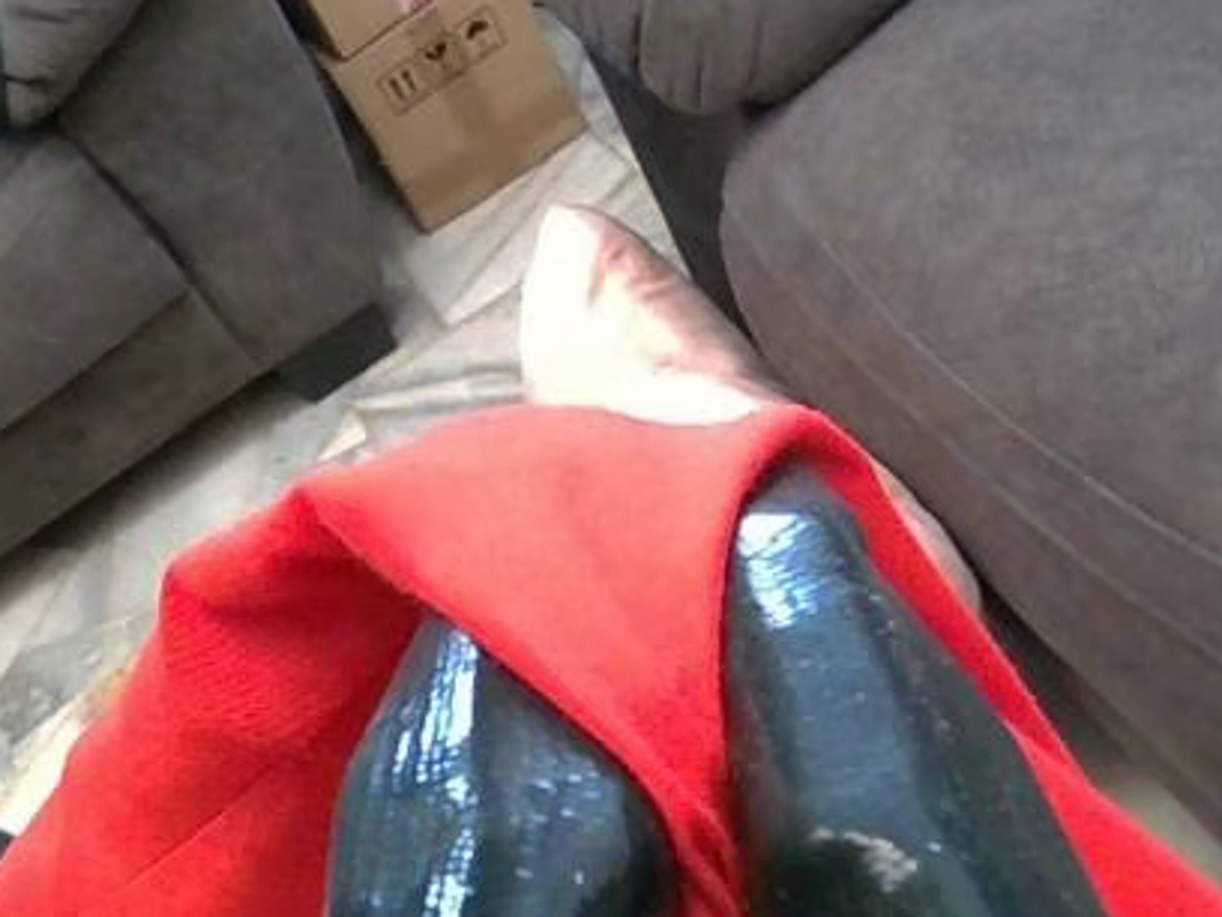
Q: To pick up the cardboard box at pixel column 459, row 94, how wide is it across? Give it in m.
A: 0.23 m
